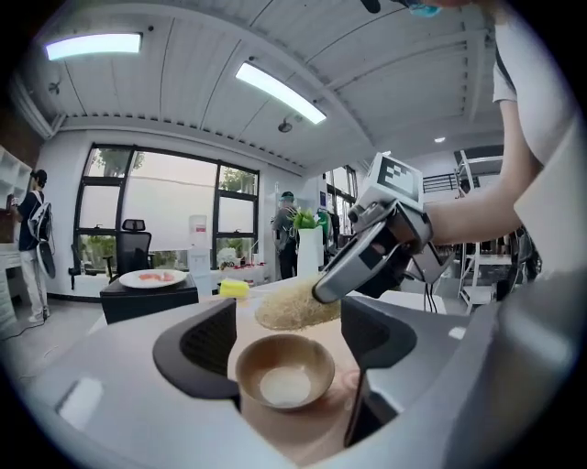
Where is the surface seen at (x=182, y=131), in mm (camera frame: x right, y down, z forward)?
(-1872, -1752, 1709)

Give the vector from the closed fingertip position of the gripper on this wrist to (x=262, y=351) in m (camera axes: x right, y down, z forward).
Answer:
(-0.050, 0.132, 0.062)

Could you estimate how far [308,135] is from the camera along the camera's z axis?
2372 millimetres

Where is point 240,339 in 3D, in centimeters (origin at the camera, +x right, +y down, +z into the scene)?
(-10.1, 22.1, 23.2)

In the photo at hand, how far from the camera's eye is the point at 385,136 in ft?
6.883

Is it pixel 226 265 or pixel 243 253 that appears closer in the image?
pixel 226 265

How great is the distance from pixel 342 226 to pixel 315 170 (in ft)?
10.820

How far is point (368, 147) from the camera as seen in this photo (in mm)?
2394

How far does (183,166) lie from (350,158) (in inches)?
138.29

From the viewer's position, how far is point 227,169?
2.715 metres

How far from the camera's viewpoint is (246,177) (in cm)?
302.7

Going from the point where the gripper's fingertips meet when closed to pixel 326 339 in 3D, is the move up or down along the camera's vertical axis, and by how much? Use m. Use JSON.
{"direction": "down", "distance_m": 0.171}

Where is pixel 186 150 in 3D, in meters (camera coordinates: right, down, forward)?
(-1.990, -1.573, 2.068)

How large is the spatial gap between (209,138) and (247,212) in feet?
5.535

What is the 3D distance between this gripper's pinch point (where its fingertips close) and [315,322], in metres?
0.045

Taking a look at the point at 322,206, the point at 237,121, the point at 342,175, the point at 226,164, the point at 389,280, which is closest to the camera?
the point at 389,280

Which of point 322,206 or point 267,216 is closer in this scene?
point 267,216

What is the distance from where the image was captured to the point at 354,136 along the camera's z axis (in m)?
2.266

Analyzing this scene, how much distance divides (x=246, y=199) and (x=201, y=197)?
96.1 cm

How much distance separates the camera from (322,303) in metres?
0.123

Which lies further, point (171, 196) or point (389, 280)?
point (171, 196)

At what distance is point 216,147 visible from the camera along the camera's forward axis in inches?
90.31

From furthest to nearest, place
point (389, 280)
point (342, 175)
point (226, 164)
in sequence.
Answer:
point (342, 175)
point (226, 164)
point (389, 280)

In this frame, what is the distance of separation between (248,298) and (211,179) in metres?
2.853

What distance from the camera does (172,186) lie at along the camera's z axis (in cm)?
202.7

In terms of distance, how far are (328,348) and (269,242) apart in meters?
2.591

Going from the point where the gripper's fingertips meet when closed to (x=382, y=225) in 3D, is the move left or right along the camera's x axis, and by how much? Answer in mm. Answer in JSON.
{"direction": "right", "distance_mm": 82}
